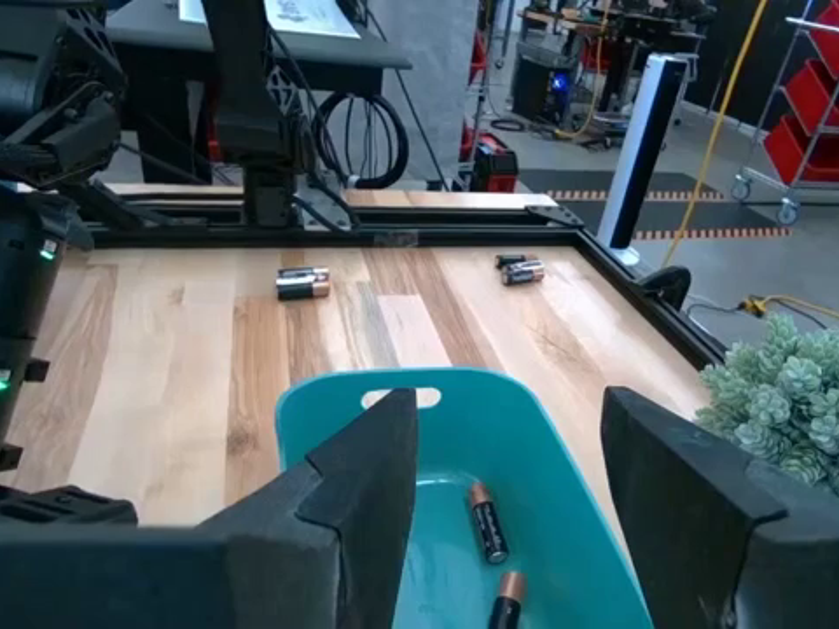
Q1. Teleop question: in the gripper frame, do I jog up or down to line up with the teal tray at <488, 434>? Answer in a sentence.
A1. It's down.

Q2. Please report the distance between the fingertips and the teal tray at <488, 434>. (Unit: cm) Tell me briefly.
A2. roughly 24.5 cm

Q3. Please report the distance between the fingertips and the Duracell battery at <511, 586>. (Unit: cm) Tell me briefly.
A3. roughly 22.1 cm

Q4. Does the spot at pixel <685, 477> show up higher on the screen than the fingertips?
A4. No.

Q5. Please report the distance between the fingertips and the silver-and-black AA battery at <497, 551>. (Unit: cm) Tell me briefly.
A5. roughly 23.2 cm

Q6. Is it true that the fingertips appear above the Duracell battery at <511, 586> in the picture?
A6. Yes.

